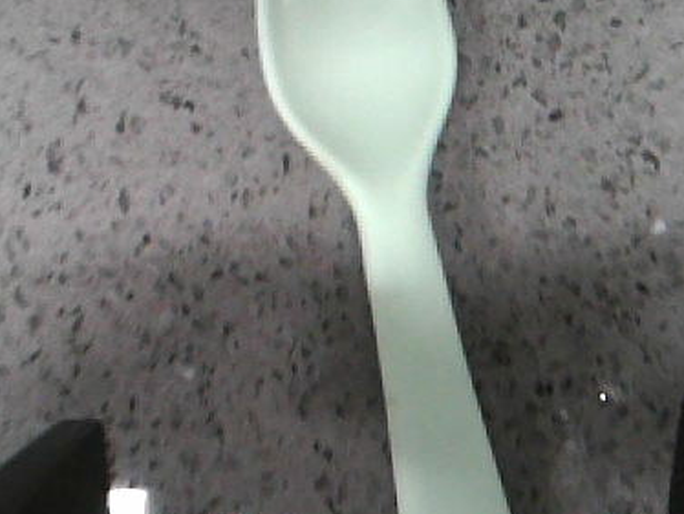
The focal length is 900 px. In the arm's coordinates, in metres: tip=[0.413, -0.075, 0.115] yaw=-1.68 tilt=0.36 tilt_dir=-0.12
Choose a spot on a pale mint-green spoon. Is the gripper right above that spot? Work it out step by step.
Pale mint-green spoon: pixel (374, 114)
Where the gripper would land: (385, 413)
Gap right in the picture: about -0.002 m
Gap up in the picture: about 0.050 m
Picture right, in the arm's axes = (cos(yaw), sin(yaw)) = (cos(-1.68), sin(-1.68)) = (-0.109, -0.994)
Picture up, in the arm's axes = (-sin(yaw), cos(yaw)) = (0.994, -0.109)
Move = gap right * picture right + gap up * picture up = -0.002 * (-0.109, -0.994) + 0.050 * (0.994, -0.109) = (0.050, -0.003) m
Target = tip + move = (0.413, -0.075) + (0.050, -0.003) = (0.463, -0.078) m
Distance to move = sqrt(0.050^2 + (-0.003)^2) = 0.050 m
Lined up (within 0.02 m)? 0.050 >= 0.02, so no
